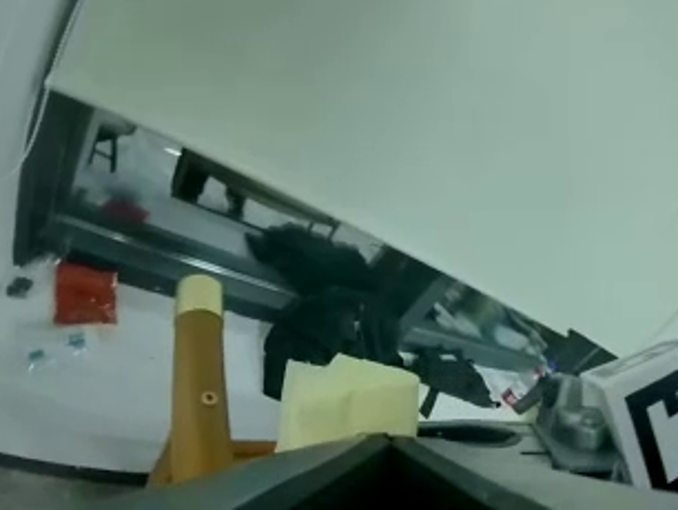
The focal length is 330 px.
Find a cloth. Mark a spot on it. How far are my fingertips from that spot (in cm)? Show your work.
Where the fingertips would meet: at (403, 431), depth ≈ 11.0 cm
Cloth: at (346, 395), depth ≈ 17.7 cm
Forward = object depth - fingertip depth = 17.7 - 11.0 = 6.7 cm
Right of the fingertips ≈ -2.7 cm
Down from the fingertips ≈ 1.2 cm
Straight-line distance = sqrt(forward^2 + right^2 + down^2) = sqrt(6.7^2 + (-2.7)^2 + 1.2^2) = 7.3 cm
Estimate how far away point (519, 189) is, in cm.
71.3
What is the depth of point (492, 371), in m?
1.52
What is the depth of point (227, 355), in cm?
65.4
